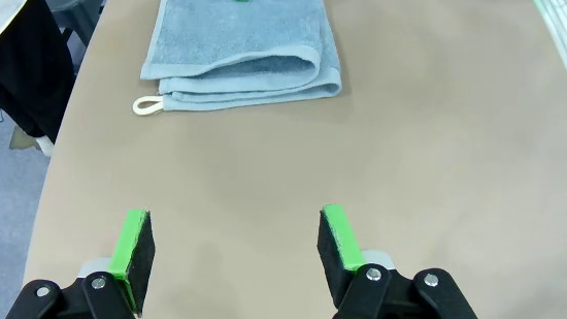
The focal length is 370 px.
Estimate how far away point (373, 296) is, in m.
0.084
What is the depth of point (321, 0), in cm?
39.9
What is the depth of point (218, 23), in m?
0.405
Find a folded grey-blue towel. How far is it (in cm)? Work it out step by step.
Position in the image: (237, 42)
Edge pixels: (148, 46), (330, 26)
Size in pixels = sqrt((330 - 148)^2 + (46 - 26)^2) = 183 px
True size ≈ 19.6 cm
Depth = focal length * true size / size in pixels = 370 * 19.6 / 183 = 39.6 cm
